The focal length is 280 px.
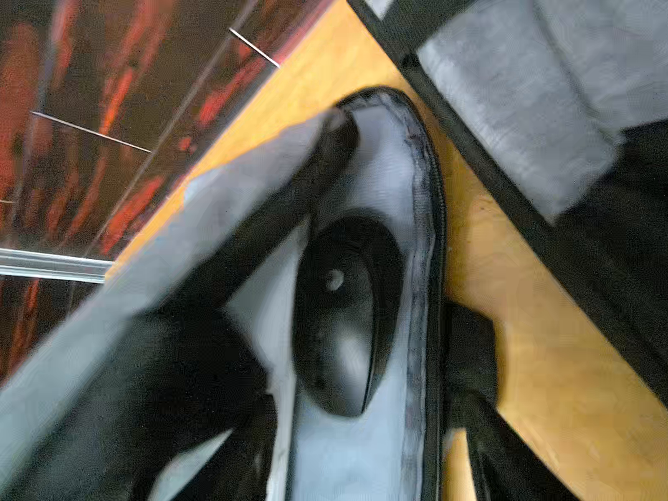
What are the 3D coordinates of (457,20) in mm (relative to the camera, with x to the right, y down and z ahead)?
(54, -92, 117)

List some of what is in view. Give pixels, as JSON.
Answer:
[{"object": "black mouse", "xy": [340, 320]}]

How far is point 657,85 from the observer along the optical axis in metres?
0.070

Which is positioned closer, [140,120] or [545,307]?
[545,307]

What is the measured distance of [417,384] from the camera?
0.122 meters

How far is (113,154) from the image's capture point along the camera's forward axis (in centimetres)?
43.4

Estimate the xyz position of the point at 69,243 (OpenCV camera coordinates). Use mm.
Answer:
(-539, -13, 625)

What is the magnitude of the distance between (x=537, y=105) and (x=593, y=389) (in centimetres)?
9.9

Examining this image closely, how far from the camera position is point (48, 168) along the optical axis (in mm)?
442

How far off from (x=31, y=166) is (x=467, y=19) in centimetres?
58.0

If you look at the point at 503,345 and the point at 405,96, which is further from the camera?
the point at 405,96

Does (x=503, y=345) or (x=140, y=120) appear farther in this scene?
(x=140, y=120)

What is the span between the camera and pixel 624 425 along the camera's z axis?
0.287 feet

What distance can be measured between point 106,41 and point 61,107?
116 millimetres

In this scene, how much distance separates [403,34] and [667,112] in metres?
0.108

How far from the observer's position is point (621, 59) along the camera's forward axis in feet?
0.251

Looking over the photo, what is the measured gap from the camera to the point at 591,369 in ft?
0.314

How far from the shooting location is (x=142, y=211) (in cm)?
55.6
